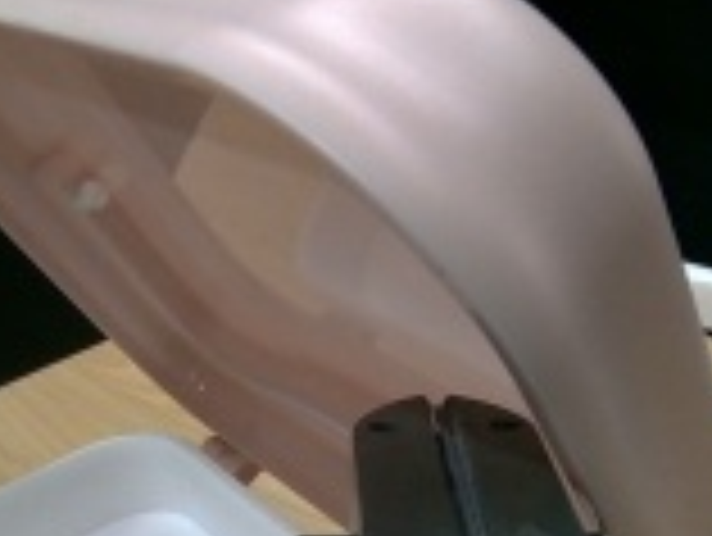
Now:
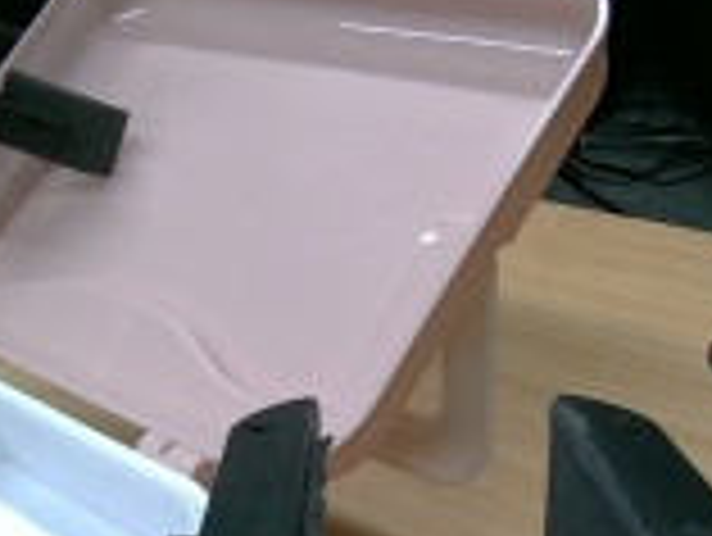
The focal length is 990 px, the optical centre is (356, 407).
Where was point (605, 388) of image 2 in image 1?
out of view
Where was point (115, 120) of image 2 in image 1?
hidden
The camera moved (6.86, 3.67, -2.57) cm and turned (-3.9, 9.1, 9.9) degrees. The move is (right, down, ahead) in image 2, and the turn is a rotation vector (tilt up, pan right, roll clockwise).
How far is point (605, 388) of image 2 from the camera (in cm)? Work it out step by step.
Match in image 1: out of view, so can't triangulate
Depth by eye ≈ 41.9 cm
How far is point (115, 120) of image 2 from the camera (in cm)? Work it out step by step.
Match in image 1: hidden, so can't triangulate
Depth by eye ≈ 33.0 cm
